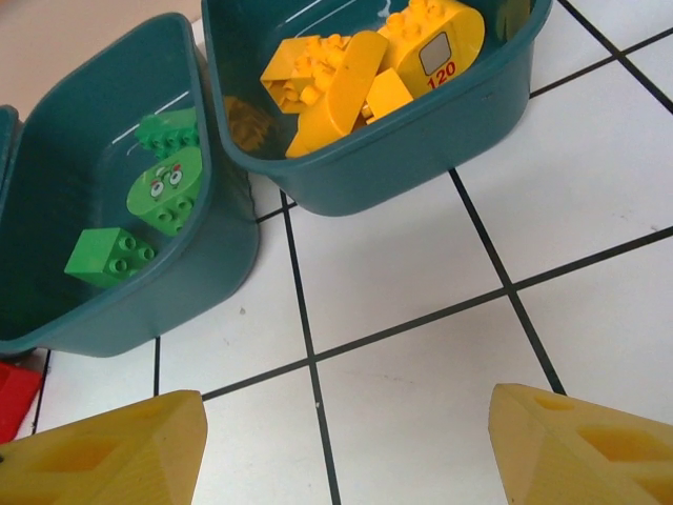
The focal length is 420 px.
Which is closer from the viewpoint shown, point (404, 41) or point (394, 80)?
point (394, 80)

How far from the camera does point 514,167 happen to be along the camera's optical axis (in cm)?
21.0

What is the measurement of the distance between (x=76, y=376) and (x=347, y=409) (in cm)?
19.4

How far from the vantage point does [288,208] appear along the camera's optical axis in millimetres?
260

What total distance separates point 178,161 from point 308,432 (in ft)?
0.614

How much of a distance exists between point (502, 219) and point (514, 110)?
0.053 metres

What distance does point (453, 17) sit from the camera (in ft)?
0.716

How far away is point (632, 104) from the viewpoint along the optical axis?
7.85 inches

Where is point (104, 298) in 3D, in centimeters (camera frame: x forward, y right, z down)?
(19.2, -10.8, 1.9)

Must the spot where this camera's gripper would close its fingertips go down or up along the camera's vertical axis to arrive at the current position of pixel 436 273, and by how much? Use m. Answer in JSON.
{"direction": "up", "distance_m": 0.027}

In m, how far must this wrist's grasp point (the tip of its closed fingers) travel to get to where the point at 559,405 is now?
0.043

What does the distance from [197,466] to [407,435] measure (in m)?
0.108

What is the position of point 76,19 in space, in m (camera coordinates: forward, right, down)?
(0.415, -0.262, -0.239)

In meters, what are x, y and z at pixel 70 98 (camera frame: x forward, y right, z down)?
(0.339, -0.218, -0.131)

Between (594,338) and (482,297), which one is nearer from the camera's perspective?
(594,338)

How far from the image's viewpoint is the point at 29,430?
26.5 centimetres

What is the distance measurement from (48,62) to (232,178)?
1.226 feet

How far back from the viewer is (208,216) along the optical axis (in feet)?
0.651

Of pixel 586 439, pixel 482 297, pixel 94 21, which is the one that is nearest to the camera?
pixel 586 439

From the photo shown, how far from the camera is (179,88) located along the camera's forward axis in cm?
35.4

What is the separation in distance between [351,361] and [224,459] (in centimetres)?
7.9

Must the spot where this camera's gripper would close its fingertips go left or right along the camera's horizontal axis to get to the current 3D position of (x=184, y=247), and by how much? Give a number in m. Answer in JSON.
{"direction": "left", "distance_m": 0.071}

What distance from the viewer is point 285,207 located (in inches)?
10.28

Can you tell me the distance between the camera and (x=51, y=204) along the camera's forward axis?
307 mm

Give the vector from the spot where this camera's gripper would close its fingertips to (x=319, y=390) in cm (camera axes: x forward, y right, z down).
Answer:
(10.6, -1.0, 3.0)

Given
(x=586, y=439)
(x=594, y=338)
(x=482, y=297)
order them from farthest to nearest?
(x=482, y=297), (x=594, y=338), (x=586, y=439)

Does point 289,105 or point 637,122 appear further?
point 289,105
